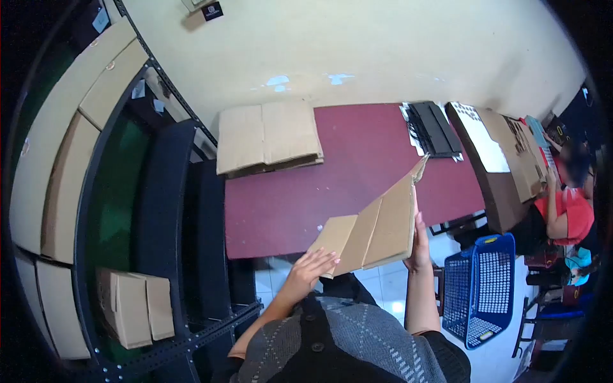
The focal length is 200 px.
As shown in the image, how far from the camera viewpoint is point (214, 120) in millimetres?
861

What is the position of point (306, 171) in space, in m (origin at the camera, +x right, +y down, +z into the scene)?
(-0.013, -0.090, 0.769)

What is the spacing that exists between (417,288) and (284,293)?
0.289 m

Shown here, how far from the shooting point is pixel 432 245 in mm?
1384

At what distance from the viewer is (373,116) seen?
848 millimetres

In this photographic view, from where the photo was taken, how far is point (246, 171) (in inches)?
29.82

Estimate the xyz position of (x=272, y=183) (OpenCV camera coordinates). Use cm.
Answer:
(-14.6, -4.3, 75.4)

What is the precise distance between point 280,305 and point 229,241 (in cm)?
38.0

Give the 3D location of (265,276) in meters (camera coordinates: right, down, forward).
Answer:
(-0.331, 0.615, 1.346)

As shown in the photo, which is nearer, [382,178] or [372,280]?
[382,178]

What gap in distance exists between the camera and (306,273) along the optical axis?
398 mm

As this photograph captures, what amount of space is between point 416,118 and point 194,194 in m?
1.203

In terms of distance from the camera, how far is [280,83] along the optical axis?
0.722 metres

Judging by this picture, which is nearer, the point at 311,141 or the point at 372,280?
the point at 311,141

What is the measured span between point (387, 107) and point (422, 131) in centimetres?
21.6

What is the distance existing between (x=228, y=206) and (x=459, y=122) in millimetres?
1256

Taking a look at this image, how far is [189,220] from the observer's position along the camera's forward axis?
835 mm

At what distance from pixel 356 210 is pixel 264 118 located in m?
0.523

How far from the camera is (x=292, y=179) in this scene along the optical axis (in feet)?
2.490

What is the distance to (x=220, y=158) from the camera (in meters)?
0.697
